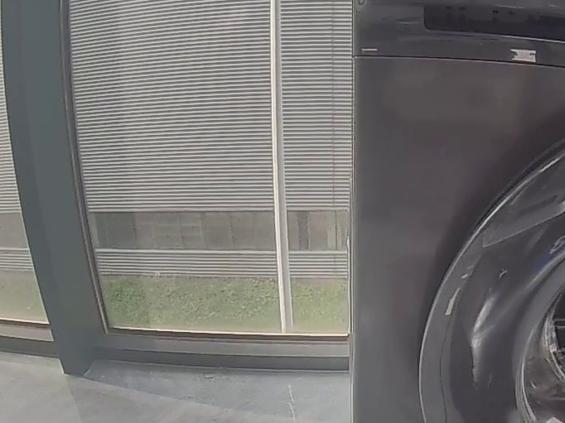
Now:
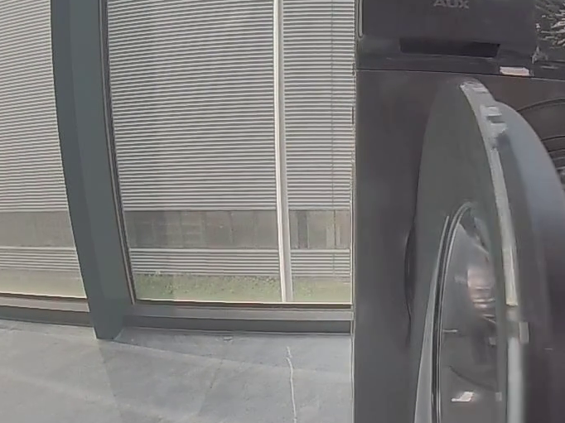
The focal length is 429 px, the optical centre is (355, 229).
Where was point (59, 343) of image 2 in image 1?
[25, 377]
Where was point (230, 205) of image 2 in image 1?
[219, 223]
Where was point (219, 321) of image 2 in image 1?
[201, 354]
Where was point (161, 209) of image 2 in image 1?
[133, 227]
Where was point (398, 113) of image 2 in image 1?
[420, 125]
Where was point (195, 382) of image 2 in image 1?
out of view
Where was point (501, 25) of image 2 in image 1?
out of view
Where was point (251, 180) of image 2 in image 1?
[235, 195]
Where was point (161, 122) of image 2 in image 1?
[131, 128]
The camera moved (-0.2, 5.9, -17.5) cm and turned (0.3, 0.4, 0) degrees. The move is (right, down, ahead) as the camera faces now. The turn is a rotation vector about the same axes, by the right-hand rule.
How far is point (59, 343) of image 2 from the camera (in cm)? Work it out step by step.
In image 1: (25, 377)
Lens distortion: too large to triangulate
Estimated depth: about 112.1 cm
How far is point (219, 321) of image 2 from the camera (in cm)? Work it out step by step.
In image 1: (201, 354)
Lens distortion: too large to triangulate
Estimated depth: about 123.7 cm
